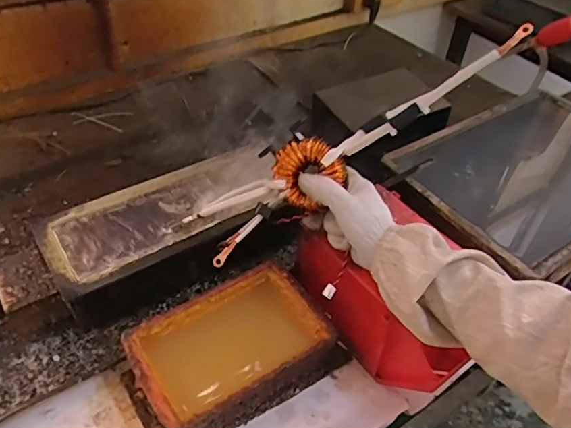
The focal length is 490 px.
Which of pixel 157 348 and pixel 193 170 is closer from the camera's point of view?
pixel 157 348

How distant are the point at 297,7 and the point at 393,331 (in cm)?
96.7

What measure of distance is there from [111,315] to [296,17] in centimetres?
93.0

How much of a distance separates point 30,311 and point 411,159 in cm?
56.8

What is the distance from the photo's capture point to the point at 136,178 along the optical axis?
81.5 cm

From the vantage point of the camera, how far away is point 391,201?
636 mm

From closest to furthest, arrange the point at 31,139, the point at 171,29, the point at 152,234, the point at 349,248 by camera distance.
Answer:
1. the point at 349,248
2. the point at 152,234
3. the point at 31,139
4. the point at 171,29

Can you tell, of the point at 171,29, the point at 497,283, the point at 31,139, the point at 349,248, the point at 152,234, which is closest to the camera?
the point at 497,283

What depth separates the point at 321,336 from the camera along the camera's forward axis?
21.27 inches

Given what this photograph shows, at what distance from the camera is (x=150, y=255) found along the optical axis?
0.575 metres

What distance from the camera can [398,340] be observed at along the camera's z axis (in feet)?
1.636

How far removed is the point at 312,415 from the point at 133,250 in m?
0.281

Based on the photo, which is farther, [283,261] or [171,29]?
[171,29]

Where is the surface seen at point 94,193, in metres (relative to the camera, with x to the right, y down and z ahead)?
(-0.303, -0.033, 0.786)

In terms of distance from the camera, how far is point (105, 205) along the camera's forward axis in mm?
643

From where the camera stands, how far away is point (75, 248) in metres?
0.586

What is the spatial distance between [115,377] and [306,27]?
1006 millimetres

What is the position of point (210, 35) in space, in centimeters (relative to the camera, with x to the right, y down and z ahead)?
(-16.5, -39.3, 109.4)

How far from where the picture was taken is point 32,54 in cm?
92.0

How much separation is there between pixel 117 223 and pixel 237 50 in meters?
0.634

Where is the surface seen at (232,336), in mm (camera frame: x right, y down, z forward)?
(-61, 142, 566)

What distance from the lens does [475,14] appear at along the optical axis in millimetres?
1405
